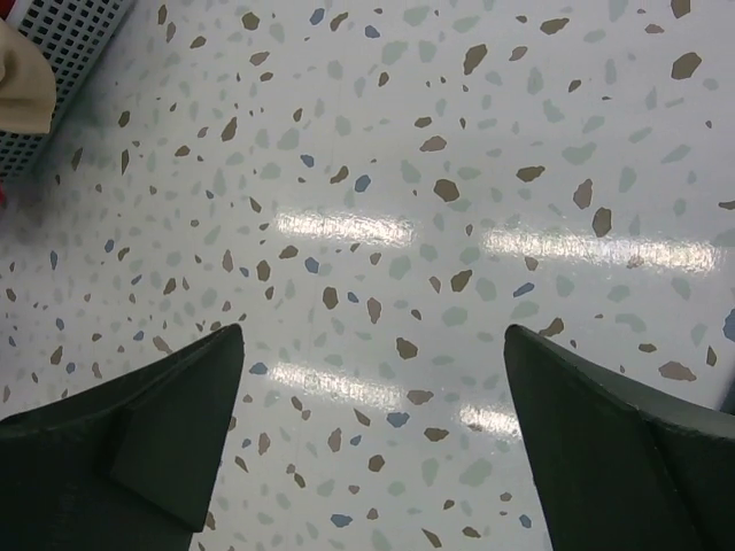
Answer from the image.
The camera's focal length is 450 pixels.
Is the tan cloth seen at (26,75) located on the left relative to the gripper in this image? Yes
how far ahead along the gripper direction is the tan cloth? 29.9 centimeters
